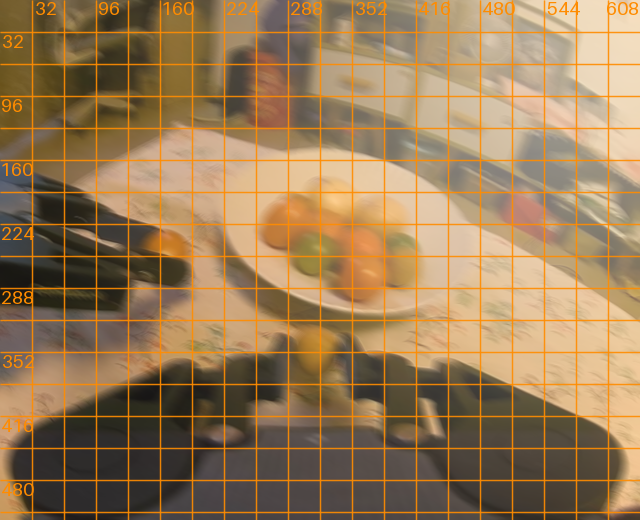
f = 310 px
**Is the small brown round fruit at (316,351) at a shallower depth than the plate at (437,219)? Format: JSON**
{"value": true}

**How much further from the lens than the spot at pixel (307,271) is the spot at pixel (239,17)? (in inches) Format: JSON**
{"value_in": 39.7}

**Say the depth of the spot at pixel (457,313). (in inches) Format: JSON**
{"value_in": 9.1}

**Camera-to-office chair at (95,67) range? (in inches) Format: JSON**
{"value_in": 46.8}

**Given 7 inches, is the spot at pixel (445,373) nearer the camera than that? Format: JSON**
{"value": true}

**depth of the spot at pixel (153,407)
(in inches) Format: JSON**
{"value_in": 2.3}

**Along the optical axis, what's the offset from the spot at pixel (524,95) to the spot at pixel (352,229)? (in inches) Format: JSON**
{"value_in": -20.2}

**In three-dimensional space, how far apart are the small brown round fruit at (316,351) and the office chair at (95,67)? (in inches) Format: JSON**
{"value_in": 79.4}

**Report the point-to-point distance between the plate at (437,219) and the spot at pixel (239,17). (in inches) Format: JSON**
{"value_in": 64.2}

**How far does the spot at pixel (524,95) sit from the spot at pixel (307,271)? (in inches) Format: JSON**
{"value_in": 39.5}

